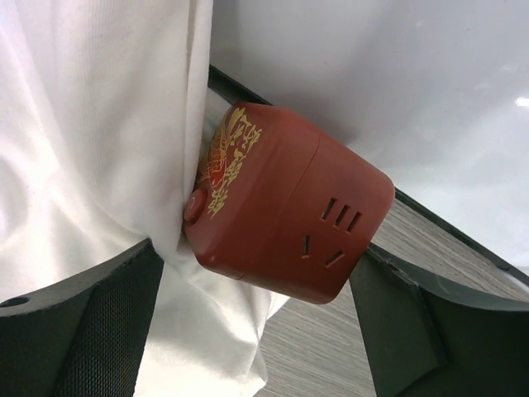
Operator: Which side of the image centre is crowded by the white t-shirt at <91, 141>, right or left?
1: left 2: right
Robot: 1
Operator: Between the white t-shirt at <91, 141> and the image centre, which has the larger pixel x-coordinate, the object or the centre?
1: the centre 2: the object
Robot: 1
